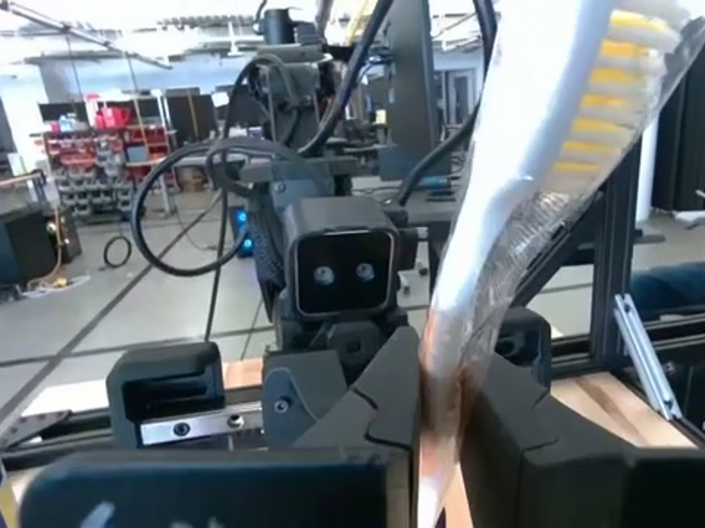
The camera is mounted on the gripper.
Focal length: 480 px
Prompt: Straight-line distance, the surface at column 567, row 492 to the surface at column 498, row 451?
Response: 2.0 centimetres

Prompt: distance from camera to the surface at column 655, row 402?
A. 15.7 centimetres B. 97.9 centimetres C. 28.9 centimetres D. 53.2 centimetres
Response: D.

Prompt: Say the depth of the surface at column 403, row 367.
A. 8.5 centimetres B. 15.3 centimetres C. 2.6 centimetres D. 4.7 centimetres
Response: A.

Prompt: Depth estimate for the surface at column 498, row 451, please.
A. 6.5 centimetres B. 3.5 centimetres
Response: A.

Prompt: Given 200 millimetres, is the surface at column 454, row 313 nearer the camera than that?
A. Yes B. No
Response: A.

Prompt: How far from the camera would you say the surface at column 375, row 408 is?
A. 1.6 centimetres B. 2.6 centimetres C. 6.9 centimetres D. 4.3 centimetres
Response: C.

